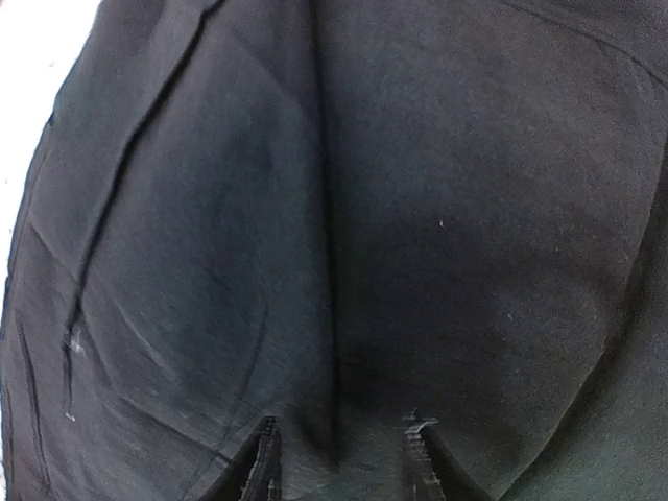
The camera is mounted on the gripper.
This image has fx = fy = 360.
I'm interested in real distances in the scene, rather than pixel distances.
what is distance between the spot at (213, 321) and the spot at (117, 164)
Answer in a sentence.
The distance separating the spot at (213, 321) and the spot at (117, 164) is roughly 7.0 cm.
What distance is the spot at (213, 321) from the camera at? Answer in a sentence.
The spot at (213, 321) has a depth from the camera of 10.2 cm.
The spot at (380, 124) — depth? Answer in a sentence.
The depth of the spot at (380, 124) is 10.7 cm.
depth from camera for the spot at (570, 72)
Answer in a sentence.
The scene depth at the spot at (570, 72) is 9.5 cm.
From the spot at (570, 72), how far is the spot at (380, 124)? Answer in a sentence.
The real-world distance between the spot at (570, 72) and the spot at (380, 124) is approximately 7.3 cm.
Is it more than 5 cm from the camera to the spot at (413, 256)?
yep
